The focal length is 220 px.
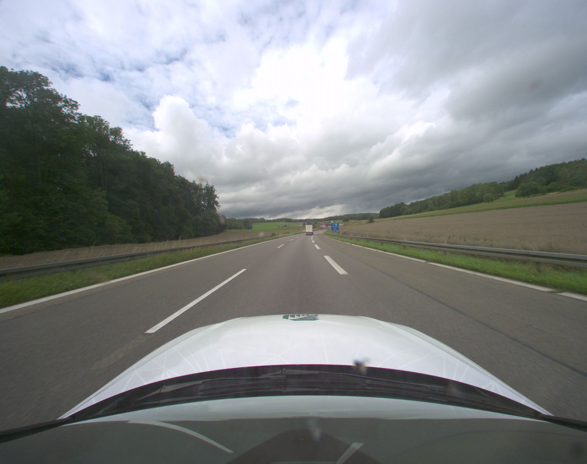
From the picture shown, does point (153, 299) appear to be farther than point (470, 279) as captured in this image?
No

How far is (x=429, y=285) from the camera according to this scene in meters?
6.03

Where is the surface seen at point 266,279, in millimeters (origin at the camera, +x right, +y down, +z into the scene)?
(-998, 1554, 7020)

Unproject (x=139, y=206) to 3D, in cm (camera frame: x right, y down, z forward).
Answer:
(-4708, -708, 6533)

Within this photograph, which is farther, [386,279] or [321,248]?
[321,248]

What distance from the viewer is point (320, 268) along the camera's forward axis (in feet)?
29.9

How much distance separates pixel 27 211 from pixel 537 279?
192 feet

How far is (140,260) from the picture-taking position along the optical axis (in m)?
9.38

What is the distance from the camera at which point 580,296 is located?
4.68 meters

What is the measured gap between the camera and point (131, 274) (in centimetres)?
843

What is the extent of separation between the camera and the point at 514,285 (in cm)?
573

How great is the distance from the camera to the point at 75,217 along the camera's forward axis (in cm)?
4290

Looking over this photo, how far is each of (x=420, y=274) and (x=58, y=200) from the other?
59226 mm

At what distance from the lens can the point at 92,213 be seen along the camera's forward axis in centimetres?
4590

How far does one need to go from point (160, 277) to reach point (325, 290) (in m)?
5.81

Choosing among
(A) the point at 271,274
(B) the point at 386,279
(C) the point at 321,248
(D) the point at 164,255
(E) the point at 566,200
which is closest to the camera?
(B) the point at 386,279

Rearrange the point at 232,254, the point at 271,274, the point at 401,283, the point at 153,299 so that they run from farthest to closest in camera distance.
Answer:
the point at 232,254 → the point at 271,274 → the point at 401,283 → the point at 153,299

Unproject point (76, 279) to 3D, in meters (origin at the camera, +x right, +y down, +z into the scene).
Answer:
(-6.65, 1.43, 6.61)

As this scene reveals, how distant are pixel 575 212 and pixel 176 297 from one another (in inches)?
2544

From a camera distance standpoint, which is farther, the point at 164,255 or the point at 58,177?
the point at 58,177

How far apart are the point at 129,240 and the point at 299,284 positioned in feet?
223

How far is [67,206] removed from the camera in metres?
42.8

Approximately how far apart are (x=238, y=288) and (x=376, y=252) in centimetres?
1101
